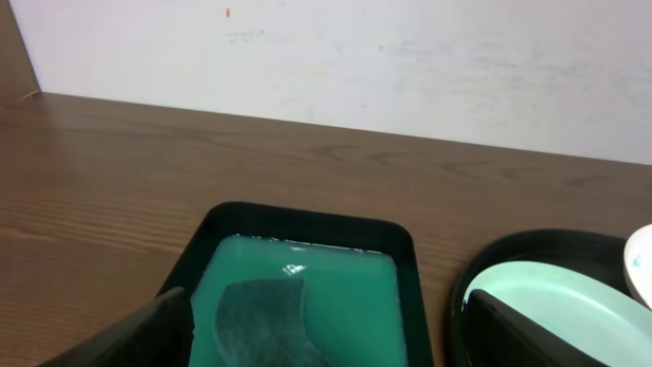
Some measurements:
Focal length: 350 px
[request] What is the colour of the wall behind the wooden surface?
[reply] The wall is white.
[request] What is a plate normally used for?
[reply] Serving or holding food
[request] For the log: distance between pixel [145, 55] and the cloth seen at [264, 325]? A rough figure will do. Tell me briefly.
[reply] It comes to 49 centimeters.
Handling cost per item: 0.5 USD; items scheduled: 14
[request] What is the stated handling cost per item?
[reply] The handling cost per item is 0.5 USD.
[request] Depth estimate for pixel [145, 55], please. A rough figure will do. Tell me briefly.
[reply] Roughly 54 centimeters.
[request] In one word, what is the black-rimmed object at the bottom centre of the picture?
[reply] Tray
